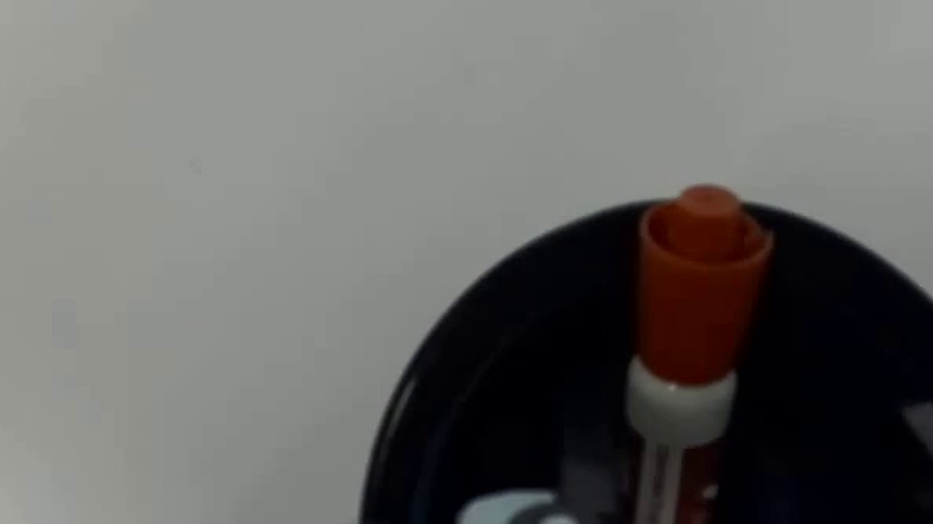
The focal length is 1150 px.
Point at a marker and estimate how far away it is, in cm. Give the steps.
Pixel: (704, 244)
Endpoints: (627, 375), (732, 399)
Span in the image = √((732 - 627)² + (399 - 375)²) = 108 px
Physical span ≈ 1.6 cm
Depth = focal length · physical span / span in the image = 1150 · 1.6 / 108 = 17.0 cm
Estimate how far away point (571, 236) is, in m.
0.171
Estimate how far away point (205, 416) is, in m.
0.251
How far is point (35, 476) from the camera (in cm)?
24.5
